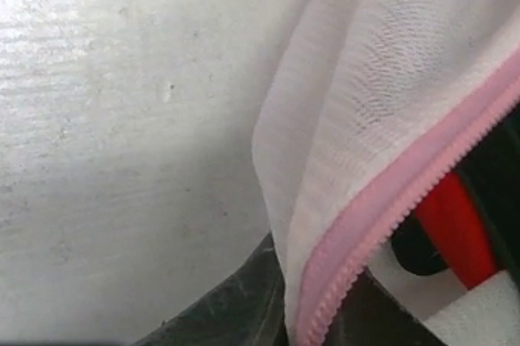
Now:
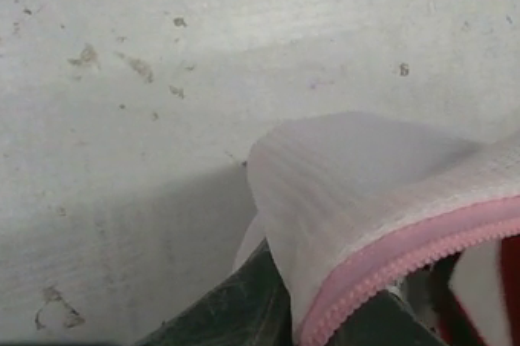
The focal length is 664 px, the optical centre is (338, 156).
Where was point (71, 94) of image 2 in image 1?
out of view
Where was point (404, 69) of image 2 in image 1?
out of view
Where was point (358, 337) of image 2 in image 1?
on the gripper
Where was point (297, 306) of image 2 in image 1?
on the gripper
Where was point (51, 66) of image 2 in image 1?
out of view
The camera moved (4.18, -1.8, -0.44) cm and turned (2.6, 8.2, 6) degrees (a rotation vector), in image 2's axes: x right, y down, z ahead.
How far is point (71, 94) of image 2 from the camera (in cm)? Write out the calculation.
In image 1: out of view, so can't triangulate
Estimated depth ≈ 19.1 cm
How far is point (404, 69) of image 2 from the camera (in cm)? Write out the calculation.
In image 1: out of view, so can't triangulate
Estimated depth ≈ 26.5 cm
